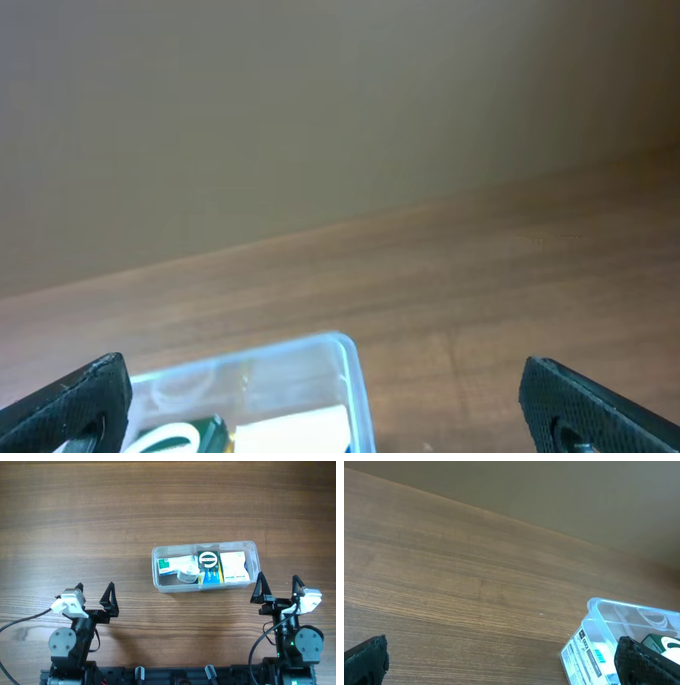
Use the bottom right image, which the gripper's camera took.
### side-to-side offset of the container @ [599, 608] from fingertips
11 centimeters right

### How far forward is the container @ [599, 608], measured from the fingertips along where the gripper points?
16 centimeters

